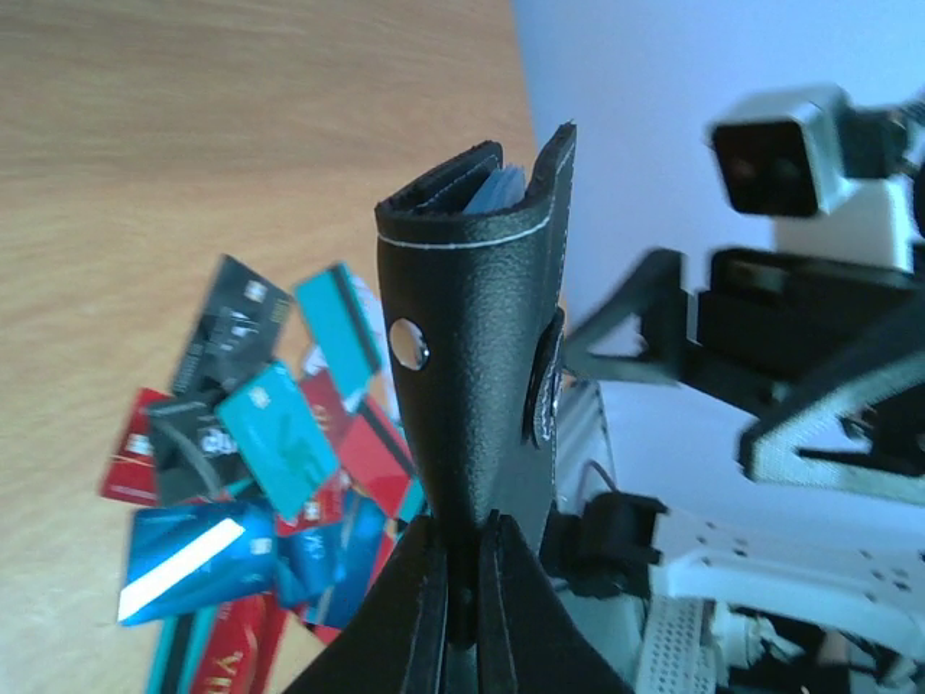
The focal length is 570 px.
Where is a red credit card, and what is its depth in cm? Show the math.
Position in the image: (130, 476)
Endpoints: (128, 500), (139, 391)
Size in pixels = sqrt((139 - 128)**2 + (500 - 391)**2) = 110 px
Actual size ~ 5.2 cm
Depth = focal length * actual size / size in pixels = 570 * 5.2 / 110 = 26.9 cm
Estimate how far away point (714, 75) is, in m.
0.615
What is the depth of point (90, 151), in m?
0.262
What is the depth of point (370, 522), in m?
0.406
